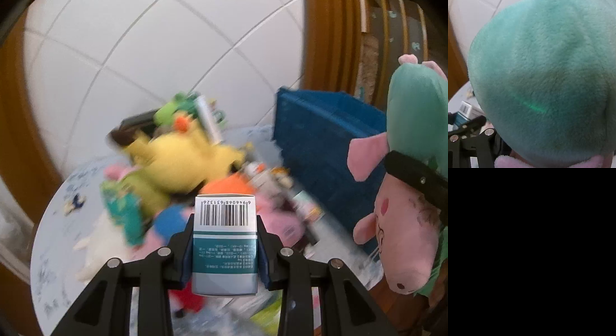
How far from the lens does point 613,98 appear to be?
5.0cm

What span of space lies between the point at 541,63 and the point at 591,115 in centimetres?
3.1

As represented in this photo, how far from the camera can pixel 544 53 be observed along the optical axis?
5.1cm

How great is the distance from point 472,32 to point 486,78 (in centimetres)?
101.8

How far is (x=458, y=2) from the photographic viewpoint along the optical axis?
2.496ft

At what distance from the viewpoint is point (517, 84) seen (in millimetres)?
56

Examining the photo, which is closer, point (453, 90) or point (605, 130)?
point (605, 130)

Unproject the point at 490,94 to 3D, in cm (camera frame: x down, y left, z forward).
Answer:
(0.5, 2.0, 6.2)

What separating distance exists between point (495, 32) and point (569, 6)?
3.9 centimetres

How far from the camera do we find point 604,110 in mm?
52

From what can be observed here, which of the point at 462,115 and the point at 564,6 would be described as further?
the point at 462,115

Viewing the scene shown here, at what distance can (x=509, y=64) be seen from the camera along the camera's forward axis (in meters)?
0.056

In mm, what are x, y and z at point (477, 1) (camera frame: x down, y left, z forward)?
(-541, 419, 746)

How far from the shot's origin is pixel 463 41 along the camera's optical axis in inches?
37.46

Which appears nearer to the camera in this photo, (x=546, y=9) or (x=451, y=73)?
(x=546, y=9)

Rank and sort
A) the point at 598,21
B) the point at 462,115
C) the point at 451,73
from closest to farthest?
the point at 598,21
the point at 462,115
the point at 451,73

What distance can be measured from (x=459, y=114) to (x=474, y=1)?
87.2 centimetres

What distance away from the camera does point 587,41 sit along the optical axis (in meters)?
0.048

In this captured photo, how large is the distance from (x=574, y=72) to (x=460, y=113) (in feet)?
0.686

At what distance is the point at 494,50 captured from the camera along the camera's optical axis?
6.1cm

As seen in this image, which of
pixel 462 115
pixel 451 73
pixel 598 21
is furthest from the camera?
pixel 451 73

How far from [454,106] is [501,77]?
90.9cm

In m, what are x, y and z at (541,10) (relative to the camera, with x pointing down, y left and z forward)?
(-0.033, -0.003, 0.053)
